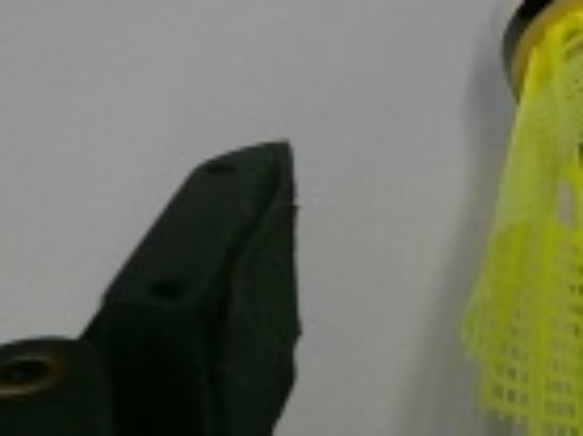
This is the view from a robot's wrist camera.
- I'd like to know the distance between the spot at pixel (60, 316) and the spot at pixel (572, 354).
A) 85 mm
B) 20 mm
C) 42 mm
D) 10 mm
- A)
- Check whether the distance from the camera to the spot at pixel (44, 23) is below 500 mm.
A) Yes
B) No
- A)
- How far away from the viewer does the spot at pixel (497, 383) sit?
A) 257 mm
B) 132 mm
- B)
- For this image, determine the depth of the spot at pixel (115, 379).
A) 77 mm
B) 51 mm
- A)
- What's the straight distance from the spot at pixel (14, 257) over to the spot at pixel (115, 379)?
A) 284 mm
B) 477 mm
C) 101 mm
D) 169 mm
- C)
